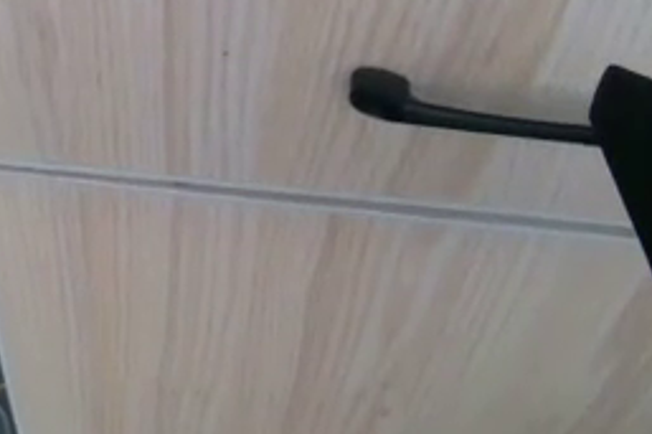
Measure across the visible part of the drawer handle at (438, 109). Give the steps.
Actual size ≈ 7.5 cm
Opposite edges: (351, 85), (554, 142)
Apparent size = √((554 − 351)² + (142 − 85)²) = 211 px
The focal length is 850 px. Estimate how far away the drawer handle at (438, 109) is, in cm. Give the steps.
Depth = focal length × actual size / apparent size = 850 × 7.5 / 211 = 30.2 cm
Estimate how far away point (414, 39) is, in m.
0.303
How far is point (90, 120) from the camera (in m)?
0.344
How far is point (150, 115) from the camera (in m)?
0.339
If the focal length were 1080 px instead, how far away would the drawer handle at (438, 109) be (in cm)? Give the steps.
Depth = focal length × actual size / apparent size = 1080 × 7.5 / 211 = 38.4 cm
